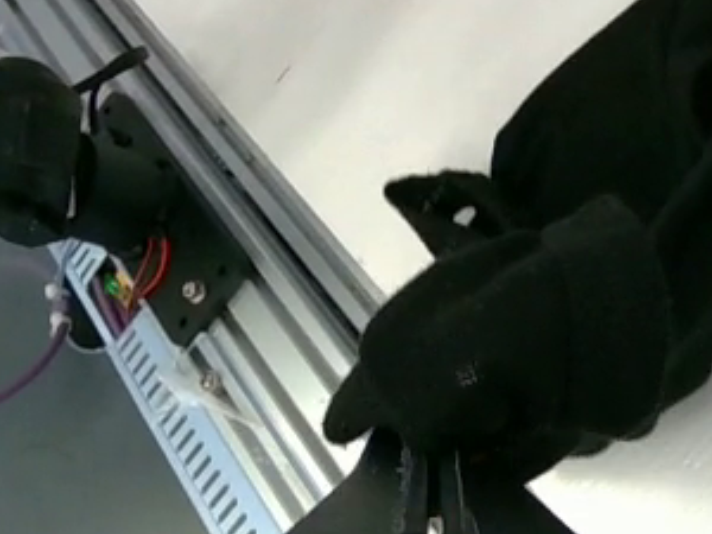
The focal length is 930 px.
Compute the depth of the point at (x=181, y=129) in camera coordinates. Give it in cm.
About 63.6 centimeters.
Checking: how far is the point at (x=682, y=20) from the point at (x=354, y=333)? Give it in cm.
About 22.9 centimeters.
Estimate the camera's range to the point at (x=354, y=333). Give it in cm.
About 49.5 centimeters.
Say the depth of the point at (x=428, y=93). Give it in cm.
About 49.7 centimeters.
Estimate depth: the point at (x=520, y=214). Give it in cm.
About 41.7 centimeters.
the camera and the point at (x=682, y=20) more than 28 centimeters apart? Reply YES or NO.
YES.
